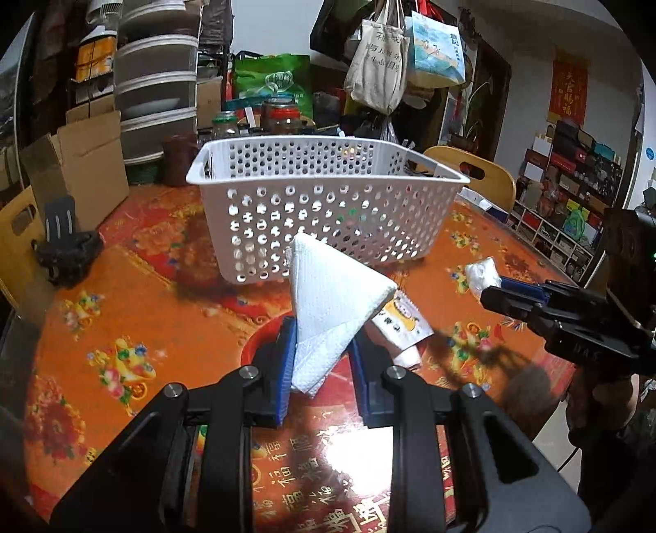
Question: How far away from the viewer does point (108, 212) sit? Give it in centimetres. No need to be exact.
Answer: 40 cm

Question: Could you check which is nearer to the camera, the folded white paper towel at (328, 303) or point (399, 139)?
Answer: the folded white paper towel at (328, 303)

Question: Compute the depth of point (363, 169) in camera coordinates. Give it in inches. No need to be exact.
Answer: 19 in

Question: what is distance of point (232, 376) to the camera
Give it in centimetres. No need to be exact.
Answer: 7 cm

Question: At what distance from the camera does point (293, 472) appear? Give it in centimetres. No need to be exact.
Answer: 14 cm

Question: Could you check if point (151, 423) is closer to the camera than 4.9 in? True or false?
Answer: true

